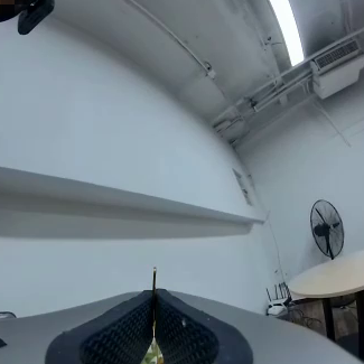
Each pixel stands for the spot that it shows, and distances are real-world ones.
**How far is the spot at (128, 204) located from the spot at (280, 182)? No need to be exact.**
The distance is about 2.8 m.

**Which one is closer up, the spot at (254, 215) or the spot at (54, 144)?**
Should be the spot at (54, 144).

**What's the camera depth reading for the spot at (173, 249)? No need to be exact.**
Around 0.9 m.

